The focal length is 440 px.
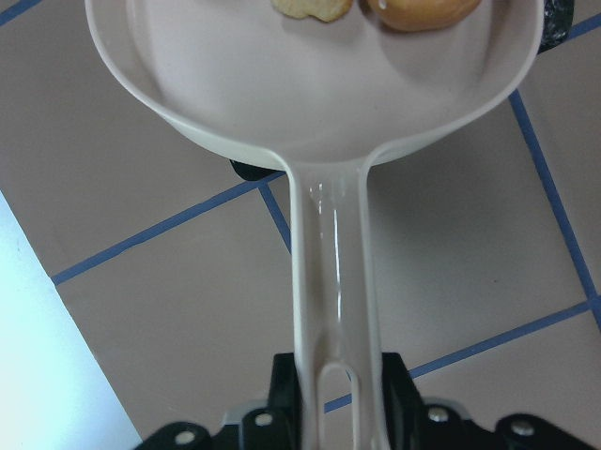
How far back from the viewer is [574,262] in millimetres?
401

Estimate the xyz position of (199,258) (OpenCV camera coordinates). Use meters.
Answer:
(-0.101, 0.031, 0.424)

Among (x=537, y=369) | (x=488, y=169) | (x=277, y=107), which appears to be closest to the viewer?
(x=277, y=107)

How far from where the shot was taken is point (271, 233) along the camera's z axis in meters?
0.415

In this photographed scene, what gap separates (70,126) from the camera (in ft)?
1.345

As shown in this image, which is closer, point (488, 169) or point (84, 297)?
point (488, 169)

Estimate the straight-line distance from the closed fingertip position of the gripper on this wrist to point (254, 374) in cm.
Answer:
30.1

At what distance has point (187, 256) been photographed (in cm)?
42.4

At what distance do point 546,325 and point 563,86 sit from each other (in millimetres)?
219

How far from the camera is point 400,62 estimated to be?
23.2cm

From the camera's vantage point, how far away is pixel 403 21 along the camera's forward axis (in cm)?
22.9

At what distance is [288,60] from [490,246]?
0.272m

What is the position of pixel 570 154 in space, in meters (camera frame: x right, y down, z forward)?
(0.237, -0.064, 0.386)

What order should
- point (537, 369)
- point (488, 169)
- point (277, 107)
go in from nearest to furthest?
point (277, 107), point (488, 169), point (537, 369)

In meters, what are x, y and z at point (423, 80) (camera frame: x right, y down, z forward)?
(0.063, -0.077, 0.228)

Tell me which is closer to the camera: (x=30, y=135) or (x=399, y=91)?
(x=399, y=91)

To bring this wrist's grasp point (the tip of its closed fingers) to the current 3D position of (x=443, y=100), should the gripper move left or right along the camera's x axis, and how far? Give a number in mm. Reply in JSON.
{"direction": "right", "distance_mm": 59}

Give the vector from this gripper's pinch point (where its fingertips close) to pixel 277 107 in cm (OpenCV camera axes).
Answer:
(-2.6, -12.0, 6.6)

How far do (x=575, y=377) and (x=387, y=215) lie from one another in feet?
0.795

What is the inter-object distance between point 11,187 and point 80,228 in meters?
0.077

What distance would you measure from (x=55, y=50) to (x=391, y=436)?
431mm

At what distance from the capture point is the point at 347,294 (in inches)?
5.95

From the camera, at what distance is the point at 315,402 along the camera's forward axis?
0.137m

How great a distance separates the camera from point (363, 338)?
14.5cm

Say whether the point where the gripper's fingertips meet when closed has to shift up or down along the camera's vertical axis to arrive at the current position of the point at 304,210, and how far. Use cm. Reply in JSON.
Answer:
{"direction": "up", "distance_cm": 6.3}

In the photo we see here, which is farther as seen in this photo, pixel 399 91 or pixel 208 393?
pixel 208 393

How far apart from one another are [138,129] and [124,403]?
28.3 cm
